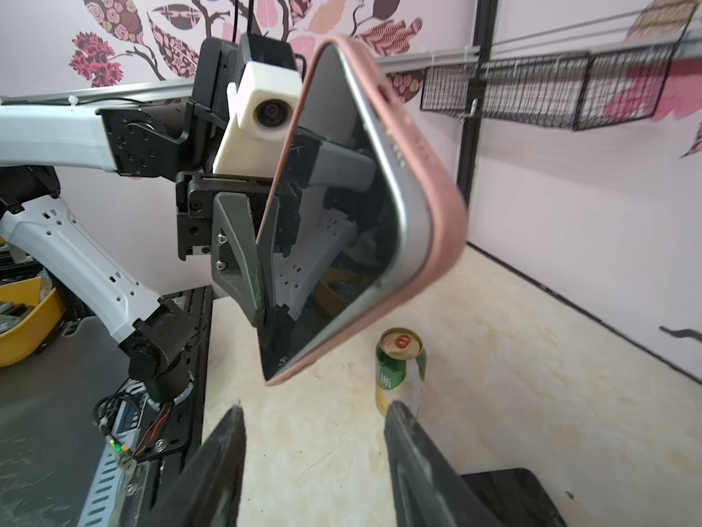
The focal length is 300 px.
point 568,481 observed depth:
383 millimetres
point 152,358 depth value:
371 millimetres
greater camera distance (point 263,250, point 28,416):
point 28,416
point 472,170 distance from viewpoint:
855 millimetres
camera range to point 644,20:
492 millimetres
